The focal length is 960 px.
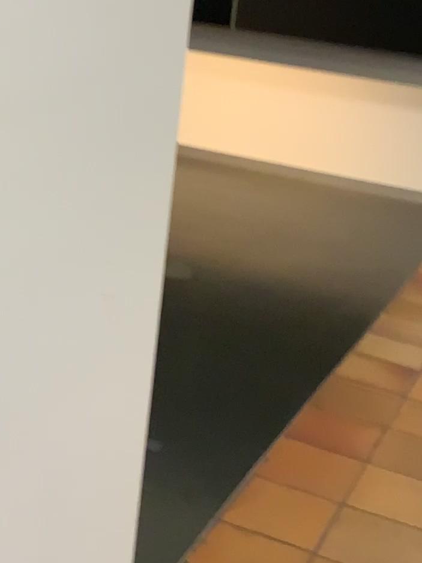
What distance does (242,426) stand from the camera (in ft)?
9.25

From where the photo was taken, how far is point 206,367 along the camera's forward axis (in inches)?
124

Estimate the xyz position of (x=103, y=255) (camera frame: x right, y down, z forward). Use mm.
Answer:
(-171, -42, 1527)

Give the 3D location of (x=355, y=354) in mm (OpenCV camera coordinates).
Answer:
(504, 252, 3371)

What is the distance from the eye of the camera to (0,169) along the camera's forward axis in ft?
3.92

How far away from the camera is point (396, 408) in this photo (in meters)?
3.01

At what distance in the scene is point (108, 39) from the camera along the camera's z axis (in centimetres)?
137

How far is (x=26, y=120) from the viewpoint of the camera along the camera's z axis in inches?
48.1

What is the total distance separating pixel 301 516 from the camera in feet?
7.87

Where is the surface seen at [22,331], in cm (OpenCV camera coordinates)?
(-26, 7, 133)

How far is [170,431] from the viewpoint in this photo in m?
2.75

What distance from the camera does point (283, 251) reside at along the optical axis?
433 centimetres
